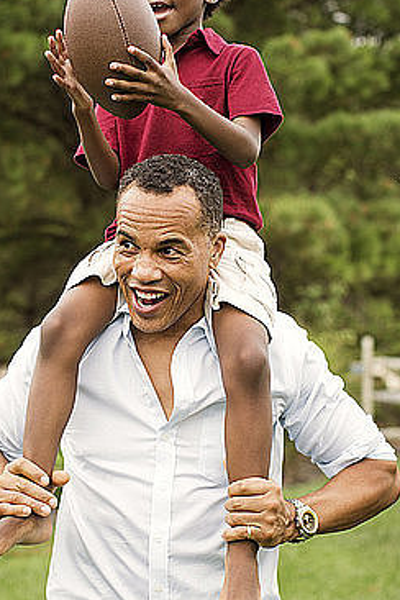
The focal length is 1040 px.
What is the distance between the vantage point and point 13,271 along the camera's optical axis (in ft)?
47.0

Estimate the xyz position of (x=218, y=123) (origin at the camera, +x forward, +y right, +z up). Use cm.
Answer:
(230, 4, 39)

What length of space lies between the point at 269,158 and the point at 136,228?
10860mm

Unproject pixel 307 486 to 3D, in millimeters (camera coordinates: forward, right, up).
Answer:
(11244, 1154, -2000)

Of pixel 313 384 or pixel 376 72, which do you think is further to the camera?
pixel 376 72

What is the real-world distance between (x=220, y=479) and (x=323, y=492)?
22 cm

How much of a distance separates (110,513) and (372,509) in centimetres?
57

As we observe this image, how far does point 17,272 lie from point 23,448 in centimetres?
1228

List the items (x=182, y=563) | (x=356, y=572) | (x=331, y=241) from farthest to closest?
1. (x=331, y=241)
2. (x=356, y=572)
3. (x=182, y=563)

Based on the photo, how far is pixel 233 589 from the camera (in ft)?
6.89

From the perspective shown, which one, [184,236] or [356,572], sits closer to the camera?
[184,236]

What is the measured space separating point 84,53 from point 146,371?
0.74 metres

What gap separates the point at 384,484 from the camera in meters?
2.25

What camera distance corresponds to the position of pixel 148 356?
229 centimetres

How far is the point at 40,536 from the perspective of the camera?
2272 millimetres

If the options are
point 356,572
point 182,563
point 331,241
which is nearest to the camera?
point 182,563

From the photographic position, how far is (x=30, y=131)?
12.7 m

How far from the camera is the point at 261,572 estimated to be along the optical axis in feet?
7.45

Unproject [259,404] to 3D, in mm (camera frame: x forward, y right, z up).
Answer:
(2214, 127, -221)

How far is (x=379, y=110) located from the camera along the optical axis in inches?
529

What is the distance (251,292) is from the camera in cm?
235

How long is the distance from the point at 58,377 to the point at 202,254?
413 millimetres
